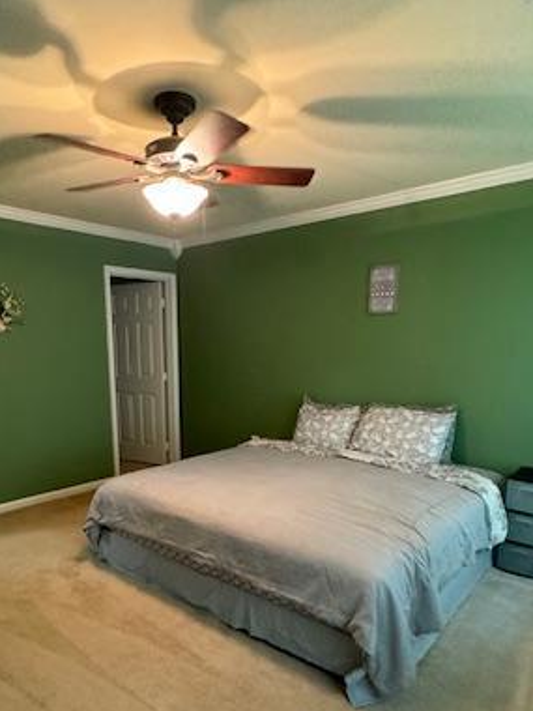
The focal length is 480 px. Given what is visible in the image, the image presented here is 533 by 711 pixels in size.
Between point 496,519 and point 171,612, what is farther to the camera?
point 496,519

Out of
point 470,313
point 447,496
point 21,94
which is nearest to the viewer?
point 21,94

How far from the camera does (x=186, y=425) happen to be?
200 inches

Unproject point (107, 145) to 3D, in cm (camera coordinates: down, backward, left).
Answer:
(-105, -266, 84)

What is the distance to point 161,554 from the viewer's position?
2465 millimetres

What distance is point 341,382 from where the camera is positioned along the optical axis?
4069 mm

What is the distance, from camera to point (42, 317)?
397 centimetres

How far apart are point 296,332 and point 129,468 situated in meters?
2.43

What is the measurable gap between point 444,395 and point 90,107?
2.79 m

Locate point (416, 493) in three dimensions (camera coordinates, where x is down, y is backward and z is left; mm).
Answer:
(763, -2635, -795)

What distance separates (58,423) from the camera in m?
4.08

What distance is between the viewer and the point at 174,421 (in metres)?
5.07

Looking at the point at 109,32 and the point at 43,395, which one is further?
the point at 43,395

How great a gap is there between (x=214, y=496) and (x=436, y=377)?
1968mm

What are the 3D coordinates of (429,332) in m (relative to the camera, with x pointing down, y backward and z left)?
(-0.11, -3.71, -1.13)

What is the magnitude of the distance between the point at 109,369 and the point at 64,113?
8.50 ft

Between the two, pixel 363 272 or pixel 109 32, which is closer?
pixel 109 32

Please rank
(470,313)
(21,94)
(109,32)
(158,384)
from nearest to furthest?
(109,32)
(21,94)
(470,313)
(158,384)

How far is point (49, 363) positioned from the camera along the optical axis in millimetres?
4021

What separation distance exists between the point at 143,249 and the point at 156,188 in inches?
111

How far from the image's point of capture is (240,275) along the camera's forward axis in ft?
15.3

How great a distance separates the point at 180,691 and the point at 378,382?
271cm

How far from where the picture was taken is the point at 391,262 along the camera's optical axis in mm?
3873
